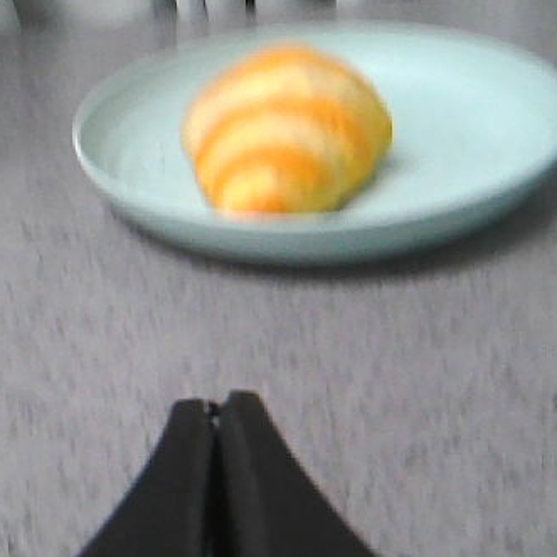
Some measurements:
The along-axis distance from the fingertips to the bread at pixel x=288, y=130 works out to 7.4 in.
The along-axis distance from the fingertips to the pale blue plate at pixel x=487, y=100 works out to 10.4 in.
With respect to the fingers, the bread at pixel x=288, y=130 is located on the right.
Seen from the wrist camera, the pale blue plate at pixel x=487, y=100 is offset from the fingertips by 4.7 in right.
